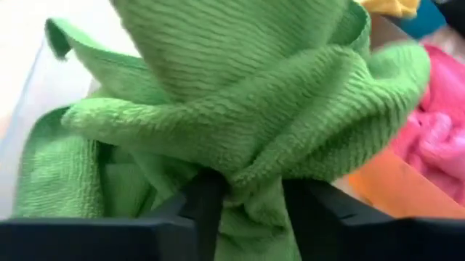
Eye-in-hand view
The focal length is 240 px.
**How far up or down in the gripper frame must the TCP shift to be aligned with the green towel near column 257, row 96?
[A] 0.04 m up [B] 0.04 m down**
A

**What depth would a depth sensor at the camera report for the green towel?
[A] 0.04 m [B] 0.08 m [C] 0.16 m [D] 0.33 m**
B

